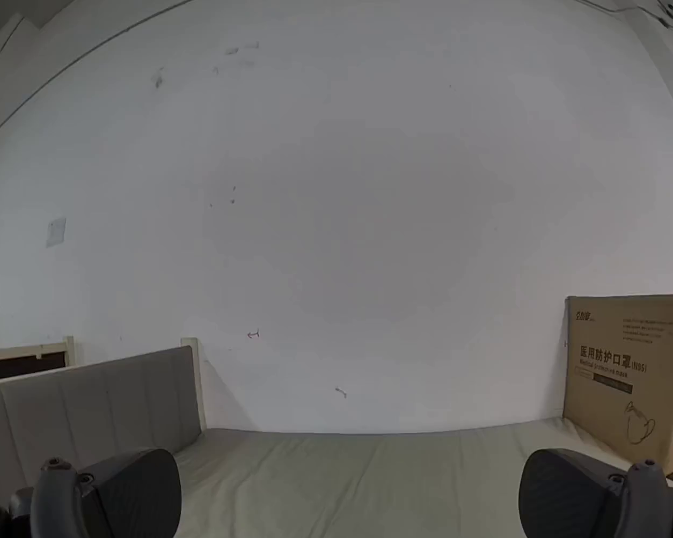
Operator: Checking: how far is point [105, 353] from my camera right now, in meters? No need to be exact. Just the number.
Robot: 1.21
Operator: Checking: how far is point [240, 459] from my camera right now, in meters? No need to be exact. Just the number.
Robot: 0.81
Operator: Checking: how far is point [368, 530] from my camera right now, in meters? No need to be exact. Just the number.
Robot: 0.47
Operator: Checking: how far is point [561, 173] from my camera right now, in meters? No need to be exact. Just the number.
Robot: 1.05
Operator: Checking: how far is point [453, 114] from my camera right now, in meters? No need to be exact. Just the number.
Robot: 1.15
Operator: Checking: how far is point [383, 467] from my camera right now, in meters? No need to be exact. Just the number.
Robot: 0.75
